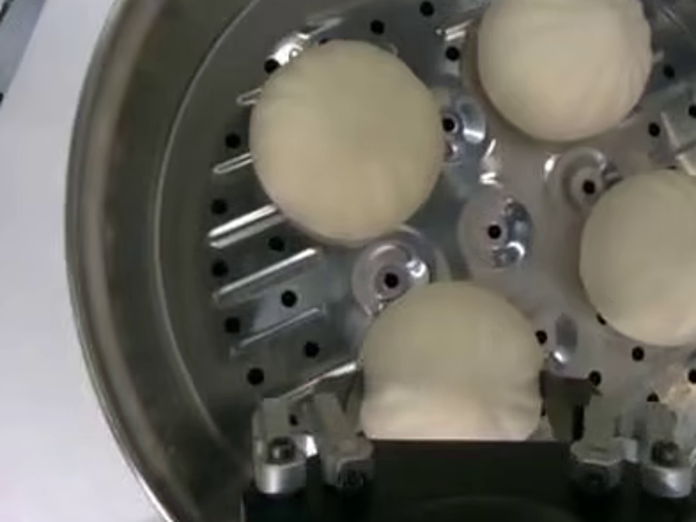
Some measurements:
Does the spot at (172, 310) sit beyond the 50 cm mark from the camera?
no

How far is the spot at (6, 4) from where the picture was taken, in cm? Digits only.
93.2

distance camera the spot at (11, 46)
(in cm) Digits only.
93.0

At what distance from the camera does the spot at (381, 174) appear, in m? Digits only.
0.209

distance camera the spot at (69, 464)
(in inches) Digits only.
15.0

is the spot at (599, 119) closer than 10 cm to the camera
no

